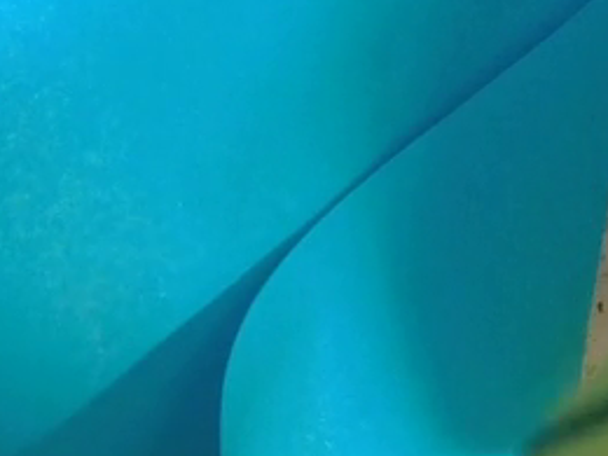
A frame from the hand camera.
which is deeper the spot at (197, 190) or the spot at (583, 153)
the spot at (583, 153)
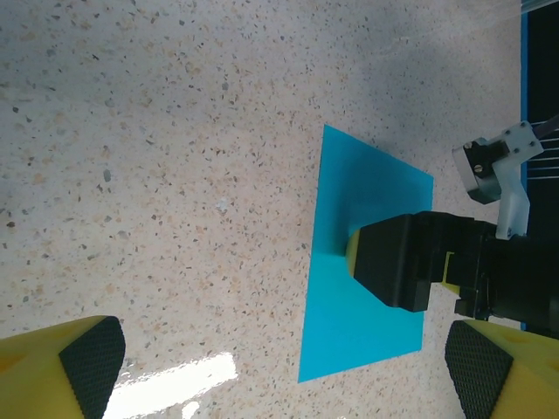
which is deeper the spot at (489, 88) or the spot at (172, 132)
the spot at (489, 88)
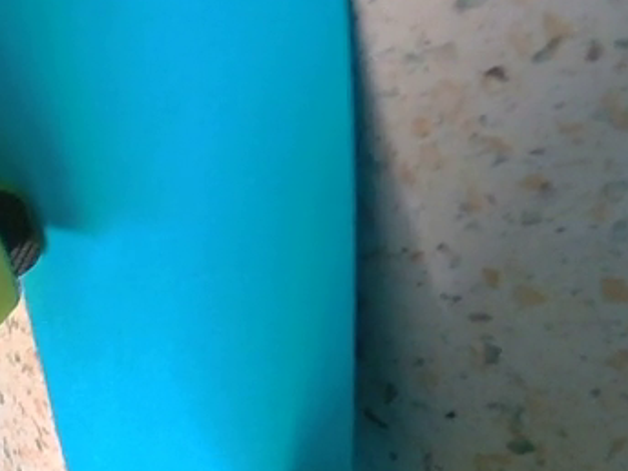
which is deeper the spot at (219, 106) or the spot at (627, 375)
the spot at (219, 106)
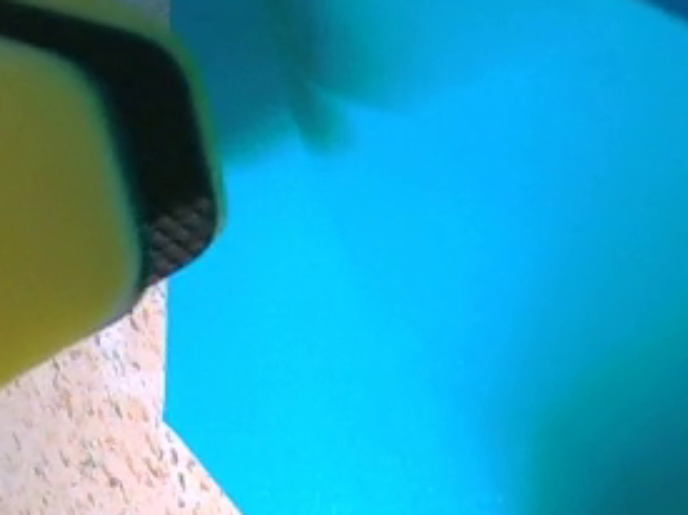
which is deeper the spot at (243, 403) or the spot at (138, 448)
the spot at (138, 448)
